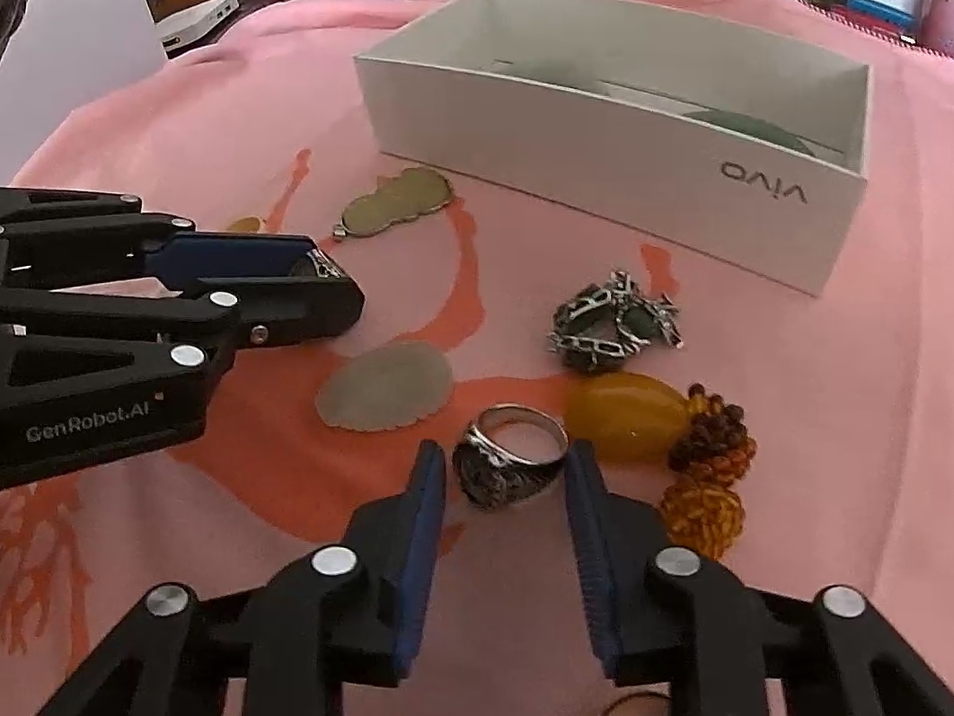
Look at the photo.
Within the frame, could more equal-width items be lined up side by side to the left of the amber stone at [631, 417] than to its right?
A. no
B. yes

B

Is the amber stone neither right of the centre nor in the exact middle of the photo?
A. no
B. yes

A

